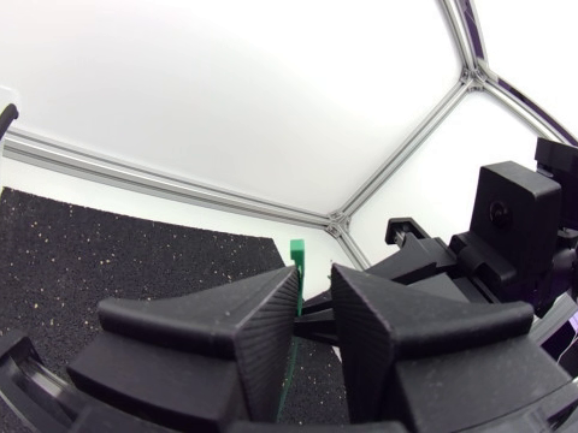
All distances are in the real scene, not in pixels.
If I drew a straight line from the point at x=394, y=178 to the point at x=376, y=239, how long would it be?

approx 22.1 cm

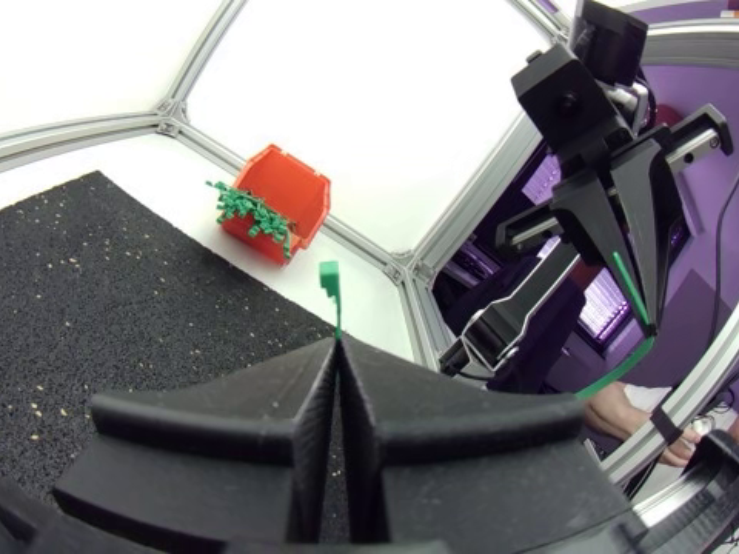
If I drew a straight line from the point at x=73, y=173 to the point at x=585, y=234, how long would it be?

approx 57.6 cm

